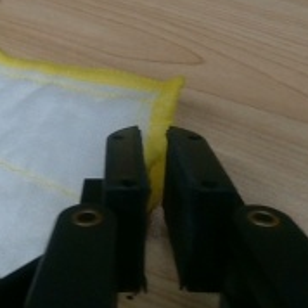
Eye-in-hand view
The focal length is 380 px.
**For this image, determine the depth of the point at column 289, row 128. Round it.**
5 inches

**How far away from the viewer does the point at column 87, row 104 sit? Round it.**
5 inches

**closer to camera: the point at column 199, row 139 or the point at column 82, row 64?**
the point at column 199, row 139

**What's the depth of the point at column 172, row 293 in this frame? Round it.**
4 inches

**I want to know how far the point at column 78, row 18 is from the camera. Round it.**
6 inches

